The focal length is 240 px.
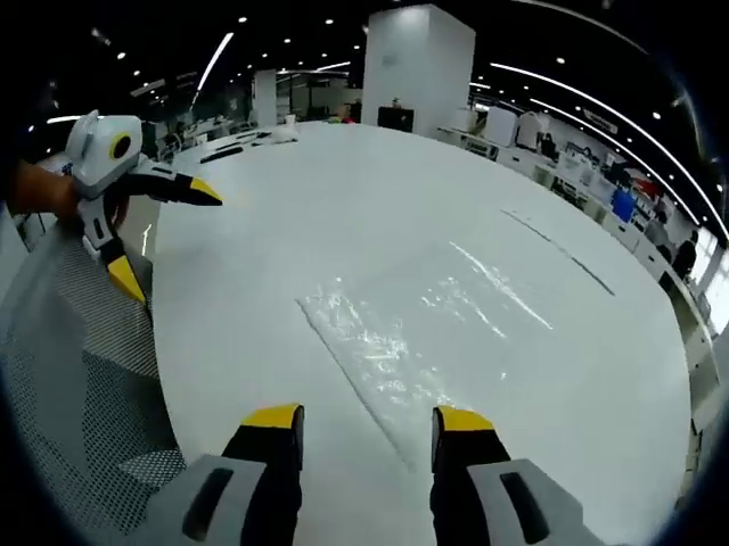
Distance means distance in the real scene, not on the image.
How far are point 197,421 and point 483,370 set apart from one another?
221 mm

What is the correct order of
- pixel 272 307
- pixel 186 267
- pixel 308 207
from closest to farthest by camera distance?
pixel 272 307 → pixel 186 267 → pixel 308 207

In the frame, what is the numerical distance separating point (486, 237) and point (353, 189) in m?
0.238

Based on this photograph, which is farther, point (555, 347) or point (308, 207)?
point (308, 207)

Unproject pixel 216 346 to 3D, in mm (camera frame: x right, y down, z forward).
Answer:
(-121, 45, 166)

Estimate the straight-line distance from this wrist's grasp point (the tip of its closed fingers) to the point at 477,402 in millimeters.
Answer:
81

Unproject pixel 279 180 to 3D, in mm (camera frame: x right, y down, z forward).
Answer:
(-171, -222, 425)

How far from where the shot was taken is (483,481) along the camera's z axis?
0.147 feet

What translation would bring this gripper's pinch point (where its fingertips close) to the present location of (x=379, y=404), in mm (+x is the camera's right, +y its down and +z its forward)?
(-1, 21, 22)

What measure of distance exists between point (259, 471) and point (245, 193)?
44.4 cm

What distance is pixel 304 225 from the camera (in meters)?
0.299

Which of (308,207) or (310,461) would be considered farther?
(308,207)

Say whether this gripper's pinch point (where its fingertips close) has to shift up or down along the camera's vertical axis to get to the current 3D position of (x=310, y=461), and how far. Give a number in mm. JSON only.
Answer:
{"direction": "down", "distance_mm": 49}

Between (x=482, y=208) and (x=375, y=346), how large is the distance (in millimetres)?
366

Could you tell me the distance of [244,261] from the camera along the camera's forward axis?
243 mm

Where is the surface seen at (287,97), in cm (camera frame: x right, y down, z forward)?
(-160.8, -403.0, 359.6)

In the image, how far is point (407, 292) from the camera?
22.5cm

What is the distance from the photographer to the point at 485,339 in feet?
0.631

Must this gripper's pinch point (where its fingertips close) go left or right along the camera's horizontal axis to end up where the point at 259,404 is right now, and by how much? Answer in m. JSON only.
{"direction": "left", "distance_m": 0.084}

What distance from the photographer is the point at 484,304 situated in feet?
0.730

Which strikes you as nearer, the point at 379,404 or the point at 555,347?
the point at 379,404

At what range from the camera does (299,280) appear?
22.7 cm

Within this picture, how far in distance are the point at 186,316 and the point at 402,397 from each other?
204 mm

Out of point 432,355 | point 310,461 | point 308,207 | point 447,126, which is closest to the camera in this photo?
point 310,461

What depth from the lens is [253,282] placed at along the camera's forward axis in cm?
22.0

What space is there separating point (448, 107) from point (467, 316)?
9.340 ft

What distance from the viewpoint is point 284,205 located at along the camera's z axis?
0.342 meters
